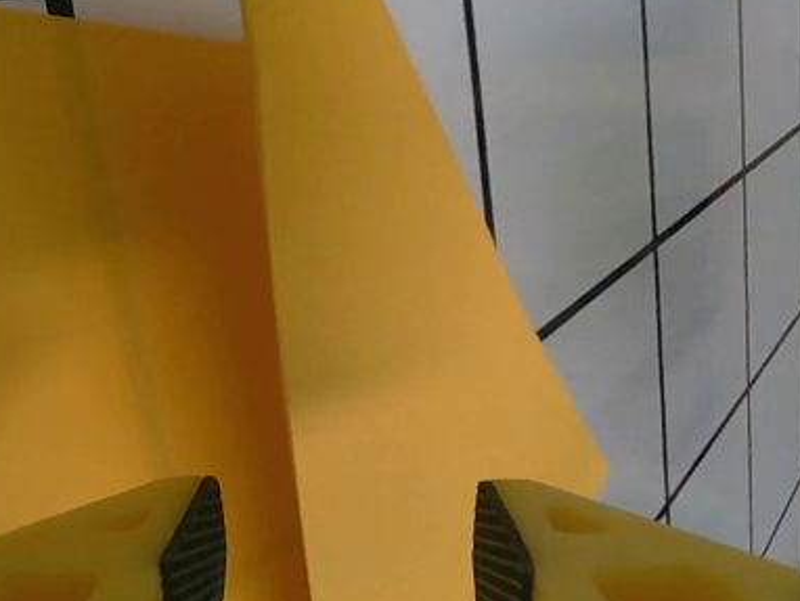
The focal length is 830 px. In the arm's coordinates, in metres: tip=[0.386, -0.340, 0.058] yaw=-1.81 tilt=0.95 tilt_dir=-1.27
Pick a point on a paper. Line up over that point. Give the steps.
Paper: pixel (147, 256)
Going straight down, the gripper lands at: (121, 439)
Error right in the image ≈ 0.005 m
Error up in the image ≈ 0.027 m
Image right, in the arm's axes = (cos(yaw), sin(yaw)) = (cos(-1.81), sin(-1.81)) = (-0.237, -0.972)
Image up, in the arm's axes = (-sin(yaw), cos(yaw)) = (0.972, -0.237)
Move = error right × image right + error up × image up = 0.005 × (-0.237, -0.972) + 0.027 × (0.972, -0.237) = (0.025, -0.011) m
Goal = tip + move = (0.386, -0.340) + (0.025, -0.011) = (0.411, -0.351) m
Distance to move = √(0.025² + (-0.011)²) = 0.027 m
Already lined up (within 0.02 m)? 0.027 ≥ 0.02, so no
